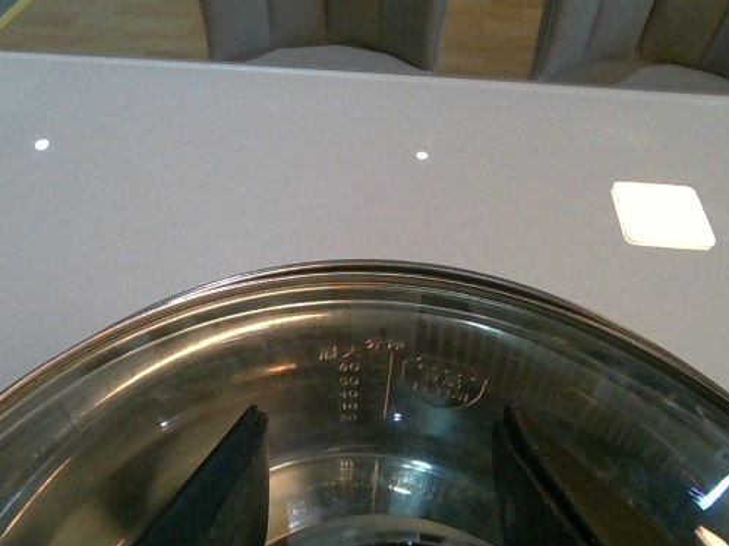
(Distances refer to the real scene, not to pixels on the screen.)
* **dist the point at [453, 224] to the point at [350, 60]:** 0.86 m
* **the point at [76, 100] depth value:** 0.52 m
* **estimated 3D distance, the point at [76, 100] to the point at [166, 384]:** 0.45 m
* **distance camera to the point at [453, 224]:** 0.42 m
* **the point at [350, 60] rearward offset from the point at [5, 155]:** 0.73 m
